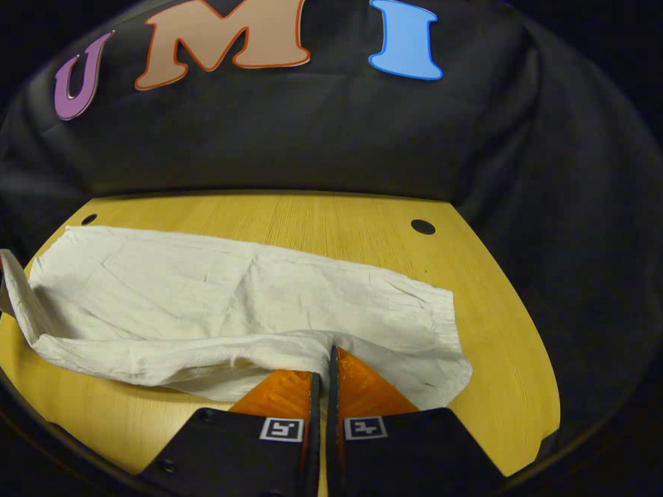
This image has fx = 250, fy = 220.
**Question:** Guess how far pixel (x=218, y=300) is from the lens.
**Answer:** It's 28.7 cm away.

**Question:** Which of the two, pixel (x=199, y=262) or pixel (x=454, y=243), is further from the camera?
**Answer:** Pixel (x=454, y=243) is deeper.

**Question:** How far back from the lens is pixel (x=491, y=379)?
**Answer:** Approximately 22.6 cm.

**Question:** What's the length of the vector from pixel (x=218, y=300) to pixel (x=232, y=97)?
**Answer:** That's roughly 44.0 cm.

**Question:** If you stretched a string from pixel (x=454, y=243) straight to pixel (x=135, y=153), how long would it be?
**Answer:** That's roughly 78.9 cm.

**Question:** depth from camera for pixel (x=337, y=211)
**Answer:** Approximately 53.0 cm.

